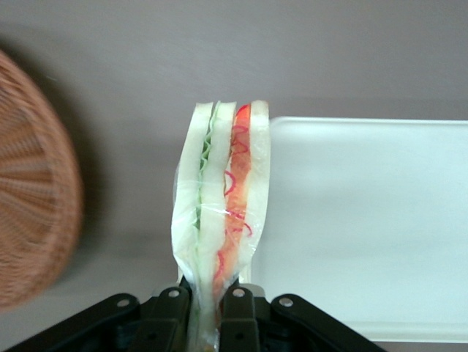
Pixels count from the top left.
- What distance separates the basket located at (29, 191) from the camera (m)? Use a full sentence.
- Looking through the camera, the basket located at (29, 191) is about 0.297m away.
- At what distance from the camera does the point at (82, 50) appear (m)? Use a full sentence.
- Measured from the camera, the point at (82, 50) is 0.272m away.
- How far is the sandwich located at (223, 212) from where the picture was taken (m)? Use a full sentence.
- From the look of it, the sandwich located at (223, 212) is 0.131m from the camera.
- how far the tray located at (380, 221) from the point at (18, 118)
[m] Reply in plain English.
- Straight-line distance, the tray located at (380, 221) to the point at (18, 118): 0.391m.
